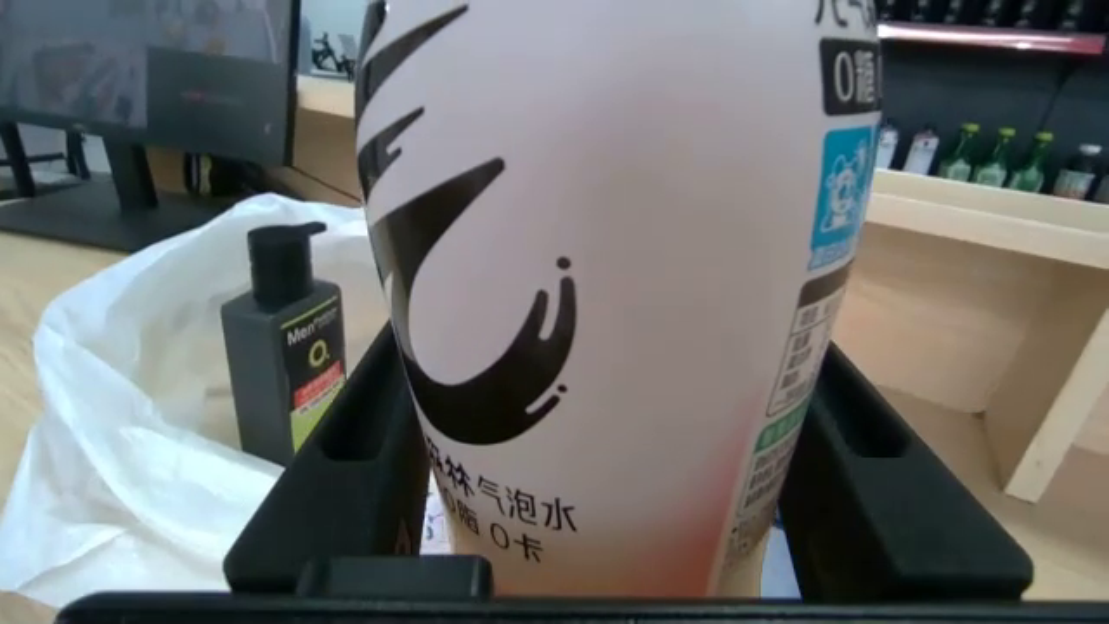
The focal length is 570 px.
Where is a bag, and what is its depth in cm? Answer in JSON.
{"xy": [122, 399], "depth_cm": 28.2}
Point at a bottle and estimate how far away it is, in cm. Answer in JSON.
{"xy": [607, 276], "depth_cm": 5.8}
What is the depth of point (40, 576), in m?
0.225
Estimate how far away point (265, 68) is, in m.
0.568
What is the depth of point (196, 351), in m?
0.336
